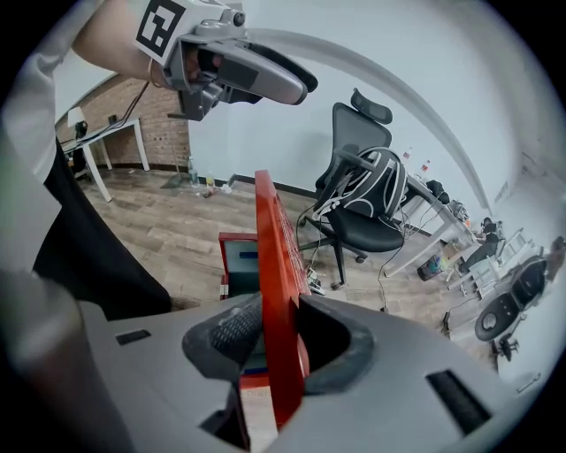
Q1. Depth of point (393, 304) from the viewer, in inches? Tell me briefly.
A1. 32.3 in, roughly.

Q2. Could you tell me how far apart point (178, 170) and point (393, 304) really are, in inches? Answer in a sentence.
A2. I get 93.7 in.

Q3. What is the distance between the camera and point (177, 198), in inches? Tell me briefly.
A3. About 42.8 in from the camera.

Q4. What depth does the camera see point (163, 271) at, in inches? Tell me briefly.
A4. 25.8 in, roughly.

Q5. Point (256, 146) farther than point (236, 235) by, in inches? Answer in a sentence.
A5. Depth difference is 33.9 in.

